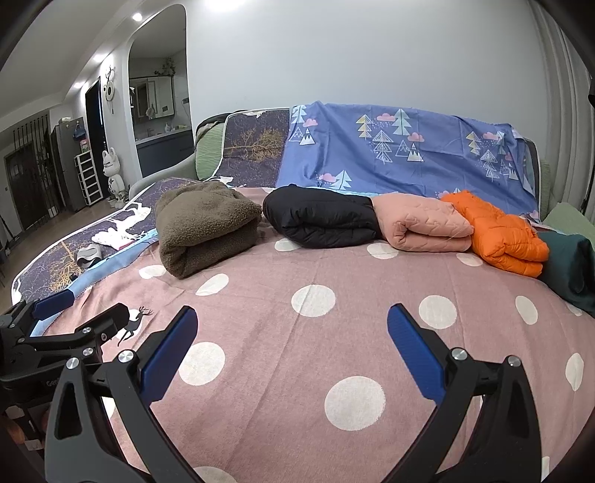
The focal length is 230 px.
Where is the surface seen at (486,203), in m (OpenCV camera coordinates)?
(0.541, -0.115, 0.472)

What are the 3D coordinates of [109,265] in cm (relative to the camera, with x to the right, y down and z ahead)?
(-46.3, 5.4, 43.3)

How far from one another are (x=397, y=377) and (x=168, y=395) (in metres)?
0.285

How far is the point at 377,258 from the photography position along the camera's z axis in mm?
430

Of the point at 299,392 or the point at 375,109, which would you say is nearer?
the point at 299,392

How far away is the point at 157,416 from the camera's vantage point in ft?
0.592

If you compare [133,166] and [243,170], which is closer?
[243,170]

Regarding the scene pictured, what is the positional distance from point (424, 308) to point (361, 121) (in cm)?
101.1

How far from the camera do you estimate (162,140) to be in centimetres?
250.5

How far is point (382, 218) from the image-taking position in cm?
49.0

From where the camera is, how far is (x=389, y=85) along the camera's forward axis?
0.945 meters

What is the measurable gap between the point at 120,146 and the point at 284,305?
3.172 m

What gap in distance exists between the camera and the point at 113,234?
58.9cm

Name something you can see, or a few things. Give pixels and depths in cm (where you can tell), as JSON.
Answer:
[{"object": "folded olive fleece garment", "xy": [206, 229], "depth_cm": 45.6}, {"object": "orange puffer", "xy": [501, 232]}, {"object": "blue tree-print sheet", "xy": [391, 148], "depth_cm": 97.2}, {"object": "pink dotted bedspread", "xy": [334, 319], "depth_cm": 31.7}]

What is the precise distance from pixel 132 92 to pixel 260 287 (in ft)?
10.326

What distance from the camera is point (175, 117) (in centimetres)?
294.6

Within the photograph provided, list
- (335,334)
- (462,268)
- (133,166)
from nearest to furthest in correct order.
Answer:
(335,334)
(462,268)
(133,166)

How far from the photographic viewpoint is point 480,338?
0.750ft
